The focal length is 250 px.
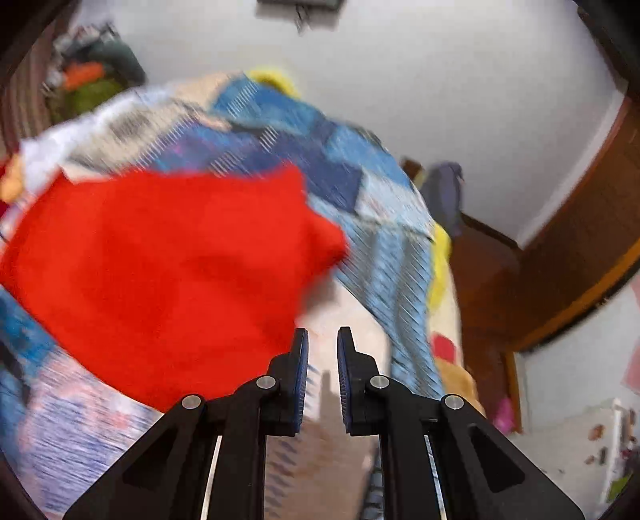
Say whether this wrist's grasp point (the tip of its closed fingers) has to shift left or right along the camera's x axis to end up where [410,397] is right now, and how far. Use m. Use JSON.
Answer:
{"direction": "right", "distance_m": 0.027}

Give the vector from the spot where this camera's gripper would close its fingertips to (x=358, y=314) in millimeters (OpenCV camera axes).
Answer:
(30, 3, 85)

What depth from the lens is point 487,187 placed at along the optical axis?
1.338 metres

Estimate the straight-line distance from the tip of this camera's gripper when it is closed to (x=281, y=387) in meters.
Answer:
0.057

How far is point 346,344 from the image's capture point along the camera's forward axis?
101 mm

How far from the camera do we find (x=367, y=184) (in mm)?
385

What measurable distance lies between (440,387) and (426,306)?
0.380ft

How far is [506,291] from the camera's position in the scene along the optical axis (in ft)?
4.286

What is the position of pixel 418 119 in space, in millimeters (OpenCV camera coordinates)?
(534, -836, 1106)

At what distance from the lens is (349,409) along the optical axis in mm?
70

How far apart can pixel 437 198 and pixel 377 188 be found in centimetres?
102.9

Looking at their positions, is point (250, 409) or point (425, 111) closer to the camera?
point (250, 409)

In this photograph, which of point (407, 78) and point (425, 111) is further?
point (425, 111)

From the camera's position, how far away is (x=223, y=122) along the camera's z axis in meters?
0.440

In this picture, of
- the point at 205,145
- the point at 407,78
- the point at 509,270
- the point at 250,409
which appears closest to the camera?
the point at 250,409

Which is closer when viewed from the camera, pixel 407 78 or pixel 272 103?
pixel 272 103

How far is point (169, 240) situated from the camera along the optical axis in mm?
149

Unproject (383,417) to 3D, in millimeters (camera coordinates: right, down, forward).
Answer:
(19, 45, 64)

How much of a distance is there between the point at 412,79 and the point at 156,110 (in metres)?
1.183

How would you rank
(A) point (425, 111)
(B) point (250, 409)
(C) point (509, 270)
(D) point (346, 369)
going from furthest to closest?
(C) point (509, 270) → (A) point (425, 111) → (D) point (346, 369) → (B) point (250, 409)

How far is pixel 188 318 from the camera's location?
12.8 cm

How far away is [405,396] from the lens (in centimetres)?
6.7

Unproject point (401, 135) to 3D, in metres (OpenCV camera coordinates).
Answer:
(0.448, -0.769, 1.203)

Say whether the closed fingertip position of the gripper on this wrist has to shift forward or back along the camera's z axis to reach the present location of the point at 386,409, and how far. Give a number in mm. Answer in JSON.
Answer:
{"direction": "back", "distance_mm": 64}

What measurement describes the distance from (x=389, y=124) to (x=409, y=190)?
1.016 m

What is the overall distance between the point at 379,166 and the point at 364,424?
47.9cm

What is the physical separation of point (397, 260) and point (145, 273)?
0.897 ft
